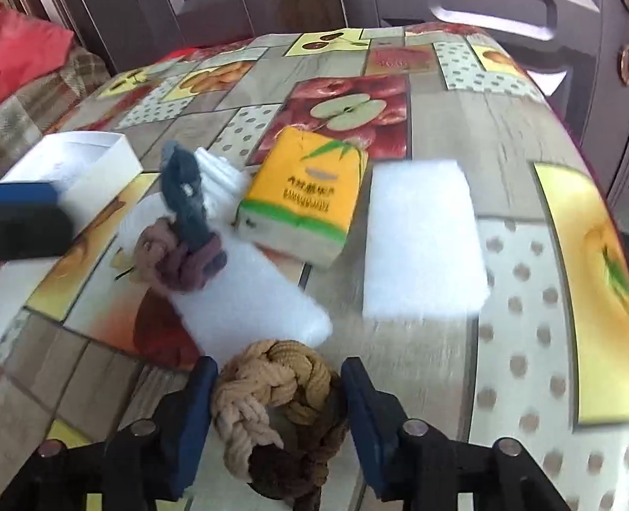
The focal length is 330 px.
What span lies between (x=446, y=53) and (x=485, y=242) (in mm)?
293

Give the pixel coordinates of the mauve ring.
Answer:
(181, 260)

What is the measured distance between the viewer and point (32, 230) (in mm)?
73

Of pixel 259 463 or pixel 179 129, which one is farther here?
pixel 179 129

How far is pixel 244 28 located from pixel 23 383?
2.899ft

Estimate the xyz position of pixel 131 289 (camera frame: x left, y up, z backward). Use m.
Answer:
(0.115, -0.021, -0.186)

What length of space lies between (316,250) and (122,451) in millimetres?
122

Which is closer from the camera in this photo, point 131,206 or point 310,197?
point 310,197

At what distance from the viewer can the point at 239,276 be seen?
5.72 inches

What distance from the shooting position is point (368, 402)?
0.089m

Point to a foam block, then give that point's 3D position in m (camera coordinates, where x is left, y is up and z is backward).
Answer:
(251, 303), at (0.027, -0.020, -0.138)

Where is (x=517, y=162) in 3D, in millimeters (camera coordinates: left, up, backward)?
(-136, 64, -185)

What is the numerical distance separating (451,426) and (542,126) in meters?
0.239

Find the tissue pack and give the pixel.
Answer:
[304,190]

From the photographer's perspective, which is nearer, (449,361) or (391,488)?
(391,488)

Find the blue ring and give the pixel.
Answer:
(186, 195)

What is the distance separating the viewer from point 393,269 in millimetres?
143

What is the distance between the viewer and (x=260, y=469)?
0.093 meters

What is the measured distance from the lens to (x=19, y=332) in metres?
0.177

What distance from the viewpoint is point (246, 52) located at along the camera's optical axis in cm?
44.5

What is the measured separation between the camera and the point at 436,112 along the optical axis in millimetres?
240
